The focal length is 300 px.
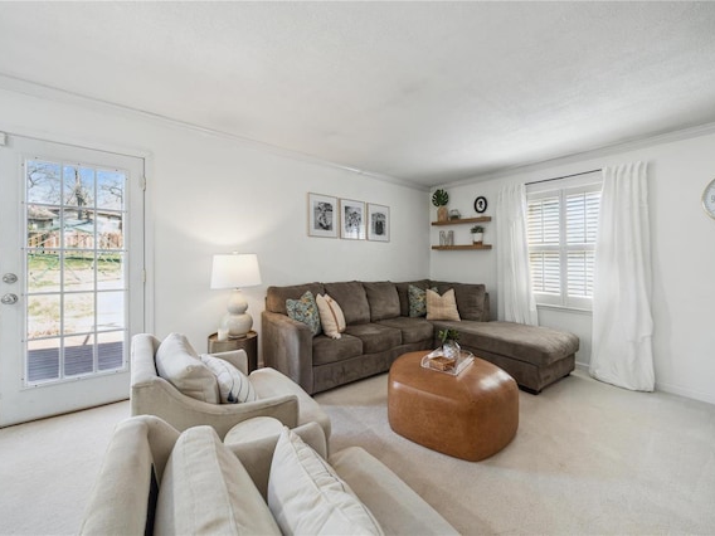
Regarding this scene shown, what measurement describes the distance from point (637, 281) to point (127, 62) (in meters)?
4.58

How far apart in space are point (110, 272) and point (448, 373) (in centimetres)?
284

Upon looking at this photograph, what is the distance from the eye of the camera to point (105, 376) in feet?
8.30

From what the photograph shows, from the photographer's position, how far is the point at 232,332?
113 inches

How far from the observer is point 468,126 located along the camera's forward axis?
282 cm

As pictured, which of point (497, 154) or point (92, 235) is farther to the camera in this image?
point (497, 154)

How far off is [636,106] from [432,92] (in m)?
1.66

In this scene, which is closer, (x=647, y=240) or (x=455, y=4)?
(x=455, y=4)

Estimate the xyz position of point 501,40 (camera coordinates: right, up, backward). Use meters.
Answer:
(0.82, 1.30, -1.74)

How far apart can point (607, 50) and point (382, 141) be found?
1848 millimetres

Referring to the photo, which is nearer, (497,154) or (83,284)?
(83,284)

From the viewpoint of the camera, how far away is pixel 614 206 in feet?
10.3

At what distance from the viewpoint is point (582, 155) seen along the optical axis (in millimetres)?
3427

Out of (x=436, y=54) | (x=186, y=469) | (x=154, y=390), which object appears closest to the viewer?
(x=186, y=469)

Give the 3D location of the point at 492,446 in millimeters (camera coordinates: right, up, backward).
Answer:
(859, -1129, -1934)

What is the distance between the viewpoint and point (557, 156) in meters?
3.55

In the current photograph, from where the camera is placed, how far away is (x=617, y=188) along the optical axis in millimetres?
3138

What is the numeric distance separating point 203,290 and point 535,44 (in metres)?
3.22

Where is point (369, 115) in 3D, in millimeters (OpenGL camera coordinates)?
(102, 1314, -2612)

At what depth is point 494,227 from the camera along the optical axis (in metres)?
4.27

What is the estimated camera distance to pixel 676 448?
202cm

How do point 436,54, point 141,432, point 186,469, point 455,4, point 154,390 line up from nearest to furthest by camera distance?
point 186,469 < point 141,432 < point 154,390 < point 455,4 < point 436,54

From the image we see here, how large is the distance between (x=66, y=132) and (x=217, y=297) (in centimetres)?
174
